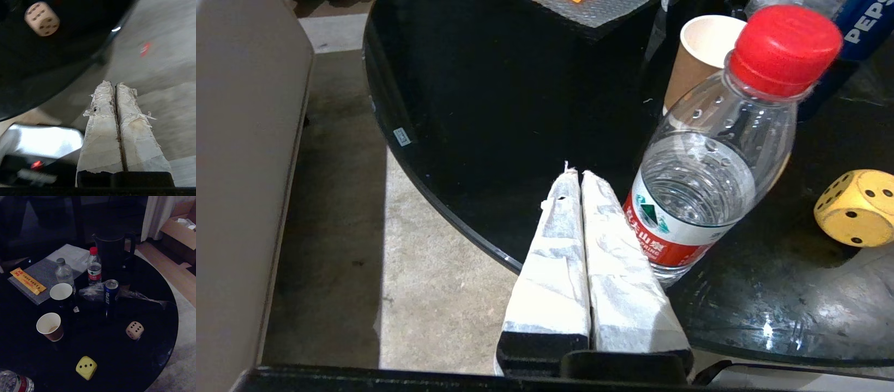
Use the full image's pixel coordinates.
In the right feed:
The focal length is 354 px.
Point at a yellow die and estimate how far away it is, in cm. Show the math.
Position in the image: (857, 208)
Edge pixels: (853, 170), (853, 246)
Size in pixels = 246 - 170 = 76 px
Physical size ~ 6.7 cm
Distance from the camera = focal length * physical size / size in pixels = 354 * 6.7 / 76 = 31.2 cm
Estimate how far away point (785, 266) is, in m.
0.31
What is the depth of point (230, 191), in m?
0.50
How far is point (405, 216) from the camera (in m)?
0.81
